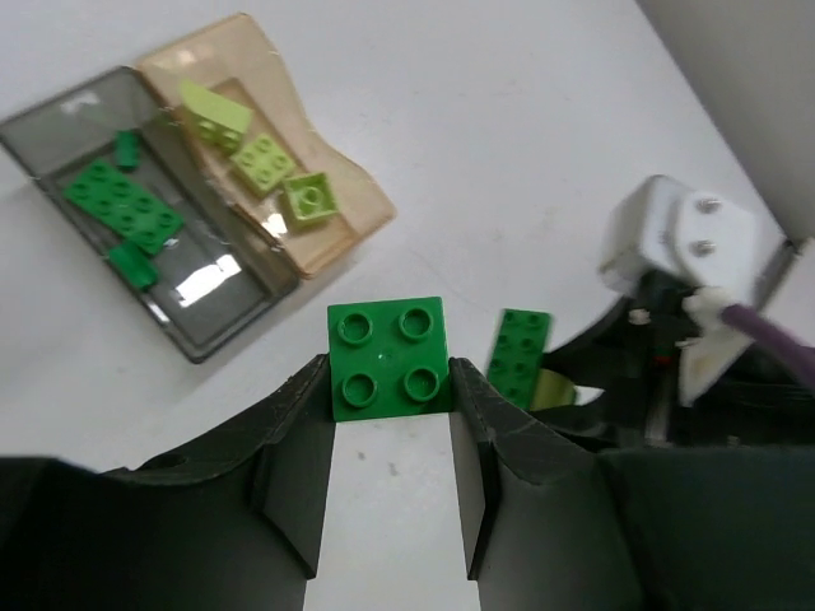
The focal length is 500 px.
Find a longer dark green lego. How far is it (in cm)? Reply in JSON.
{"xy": [389, 344], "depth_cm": 13.1}
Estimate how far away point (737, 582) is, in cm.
2.8
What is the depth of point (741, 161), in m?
0.637
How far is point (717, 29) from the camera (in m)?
0.569
